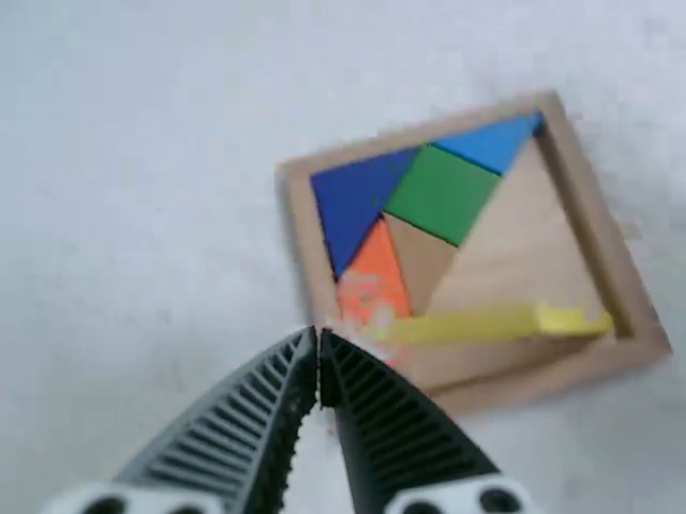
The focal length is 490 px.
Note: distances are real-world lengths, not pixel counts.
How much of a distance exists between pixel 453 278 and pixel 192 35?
6.29 inches

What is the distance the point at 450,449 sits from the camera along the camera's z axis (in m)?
0.09

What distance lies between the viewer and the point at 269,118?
21.0 centimetres

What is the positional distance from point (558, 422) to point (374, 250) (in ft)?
0.28

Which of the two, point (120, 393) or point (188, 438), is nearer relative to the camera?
point (188, 438)

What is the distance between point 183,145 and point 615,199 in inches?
6.89

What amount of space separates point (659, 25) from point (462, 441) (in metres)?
0.20

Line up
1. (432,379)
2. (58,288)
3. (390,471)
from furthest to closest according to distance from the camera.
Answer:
(58,288) → (432,379) → (390,471)

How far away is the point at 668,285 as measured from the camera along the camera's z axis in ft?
0.58

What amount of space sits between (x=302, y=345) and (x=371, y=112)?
0.12m

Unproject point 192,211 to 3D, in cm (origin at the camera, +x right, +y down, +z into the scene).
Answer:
(-5.8, -1.6, 20.3)

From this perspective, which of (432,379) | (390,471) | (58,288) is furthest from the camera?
(58,288)

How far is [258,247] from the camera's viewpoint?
0.19 meters

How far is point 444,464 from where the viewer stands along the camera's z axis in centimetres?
8.6

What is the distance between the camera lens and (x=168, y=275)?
0.646 ft

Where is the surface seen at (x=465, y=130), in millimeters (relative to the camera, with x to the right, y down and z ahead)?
(52, -47, 191)

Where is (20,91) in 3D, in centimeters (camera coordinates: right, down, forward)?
(-14.3, -7.3, 22.5)

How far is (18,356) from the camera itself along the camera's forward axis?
0.20 meters

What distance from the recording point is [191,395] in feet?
0.60

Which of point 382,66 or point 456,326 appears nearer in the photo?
point 456,326

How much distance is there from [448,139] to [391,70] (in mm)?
44

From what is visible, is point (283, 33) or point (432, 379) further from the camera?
point (283, 33)

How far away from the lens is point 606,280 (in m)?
0.17
